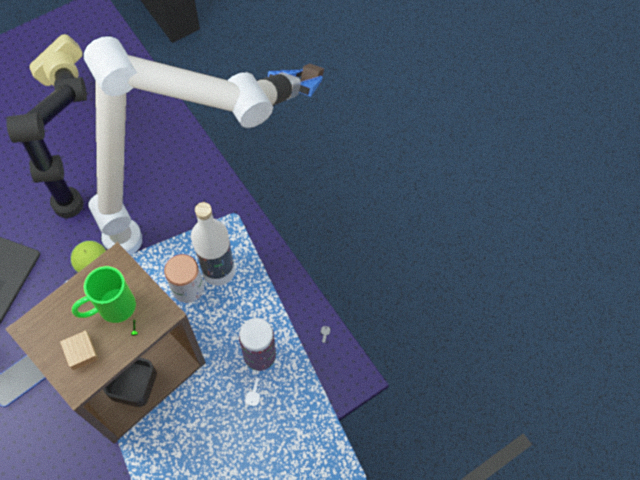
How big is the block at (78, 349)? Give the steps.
Physical size: about 5.6 cm
Endpoints: (72, 336), (85, 364)
Size in pixels = sqrt((85 - 72)^2 + (364 - 336)^2) = 31 px
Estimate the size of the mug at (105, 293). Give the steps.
Physical size: about 8.8 cm
Endpoints: (102, 317), (109, 267)
Size in pixels = sqrt((109 - 102)^2 + (317 - 267)^2) = 50 px
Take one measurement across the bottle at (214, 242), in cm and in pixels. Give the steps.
Physical size: about 6.9 cm
Endpoints: (195, 248), (228, 239)
Size in pixels = sqrt((228 - 195)^2 + (248 - 239)^2) = 34 px
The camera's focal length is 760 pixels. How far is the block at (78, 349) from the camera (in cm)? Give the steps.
Depth = focal length * physical size / size in pixels = 760 * 5.6 / 31 = 137.3 cm
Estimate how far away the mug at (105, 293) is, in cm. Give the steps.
Depth = focal length * physical size / size in pixels = 760 * 8.8 / 50 = 133.8 cm
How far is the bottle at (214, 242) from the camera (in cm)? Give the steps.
Depth = focal length * physical size / size in pixels = 760 * 6.9 / 34 = 154.2 cm
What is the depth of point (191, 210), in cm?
181.6
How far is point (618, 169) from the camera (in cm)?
296.0
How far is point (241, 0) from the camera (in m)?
3.286
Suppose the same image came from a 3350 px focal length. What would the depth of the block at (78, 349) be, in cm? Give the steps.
Depth = focal length * physical size / size in pixels = 3350 * 5.6 / 31 = 605.2 cm
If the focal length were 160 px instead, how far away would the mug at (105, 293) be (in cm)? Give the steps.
Depth = focal length * physical size / size in pixels = 160 * 8.8 / 50 = 28.2 cm
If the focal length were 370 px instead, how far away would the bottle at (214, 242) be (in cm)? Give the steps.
Depth = focal length * physical size / size in pixels = 370 * 6.9 / 34 = 75.1 cm
